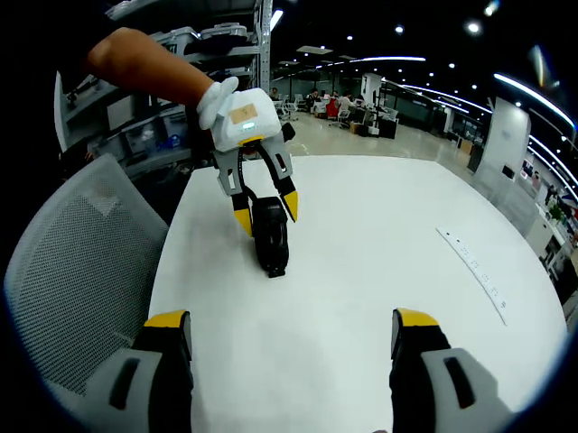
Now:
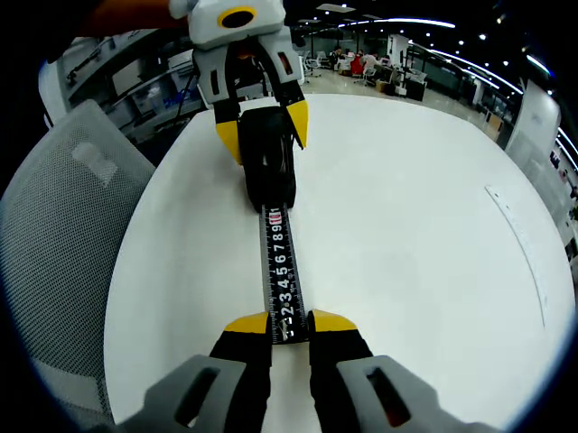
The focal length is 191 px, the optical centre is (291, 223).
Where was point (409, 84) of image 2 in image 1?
[382, 122]
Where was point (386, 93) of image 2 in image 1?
[360, 134]
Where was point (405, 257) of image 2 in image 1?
[363, 295]
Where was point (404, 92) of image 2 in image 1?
[376, 131]
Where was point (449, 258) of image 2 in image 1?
[398, 292]
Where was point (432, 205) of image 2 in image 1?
[386, 255]
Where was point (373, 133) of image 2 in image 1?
[344, 197]
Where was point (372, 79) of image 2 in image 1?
[346, 121]
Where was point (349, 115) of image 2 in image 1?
[324, 181]
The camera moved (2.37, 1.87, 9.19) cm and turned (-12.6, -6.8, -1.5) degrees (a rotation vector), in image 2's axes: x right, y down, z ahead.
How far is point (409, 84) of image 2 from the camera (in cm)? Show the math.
Same point in image 1: (382, 122)
Lens distortion: too large to triangulate
Depth ≈ 294.8 cm
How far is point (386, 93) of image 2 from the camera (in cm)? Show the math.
Same point in image 1: (360, 134)
Lens distortion: too large to triangulate
Depth ≈ 317.2 cm
